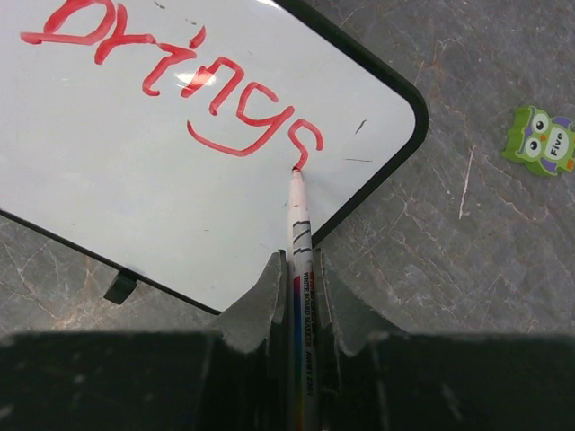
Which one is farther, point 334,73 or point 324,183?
point 324,183

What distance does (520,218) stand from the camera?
36.5 cm

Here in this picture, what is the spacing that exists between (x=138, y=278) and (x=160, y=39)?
0.565ft

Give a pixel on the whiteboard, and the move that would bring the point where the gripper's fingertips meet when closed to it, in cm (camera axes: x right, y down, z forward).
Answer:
(109, 180), offset (-10.4, -3.7, 6.9)

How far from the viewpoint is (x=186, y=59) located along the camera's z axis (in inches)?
6.44

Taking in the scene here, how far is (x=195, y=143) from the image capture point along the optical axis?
7.49 inches

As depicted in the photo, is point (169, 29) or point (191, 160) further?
point (191, 160)

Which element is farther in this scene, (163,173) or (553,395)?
(163,173)

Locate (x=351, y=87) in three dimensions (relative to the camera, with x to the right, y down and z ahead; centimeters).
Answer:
(2.6, -5.2, 15.7)

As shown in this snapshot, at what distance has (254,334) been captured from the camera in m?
0.071

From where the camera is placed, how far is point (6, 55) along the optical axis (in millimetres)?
178

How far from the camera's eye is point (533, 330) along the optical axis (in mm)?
382

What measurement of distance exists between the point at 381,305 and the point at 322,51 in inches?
9.81

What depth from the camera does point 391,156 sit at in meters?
0.174

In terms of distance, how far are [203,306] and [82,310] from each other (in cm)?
8.9

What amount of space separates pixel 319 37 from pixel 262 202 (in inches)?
3.51

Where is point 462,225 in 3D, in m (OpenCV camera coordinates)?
(0.163, 0.010, 0.352)

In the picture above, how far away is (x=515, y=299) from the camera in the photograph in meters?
0.373
